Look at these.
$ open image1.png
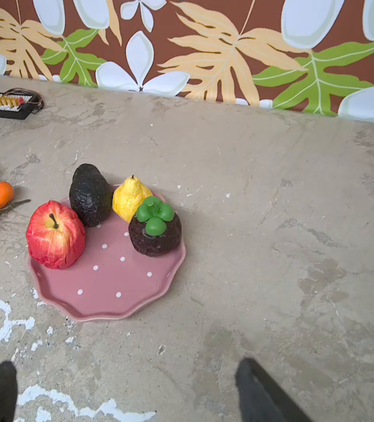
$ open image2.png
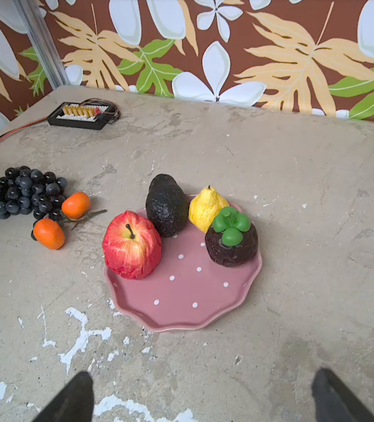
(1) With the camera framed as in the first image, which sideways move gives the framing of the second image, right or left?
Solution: Left
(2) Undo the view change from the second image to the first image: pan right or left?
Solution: Left
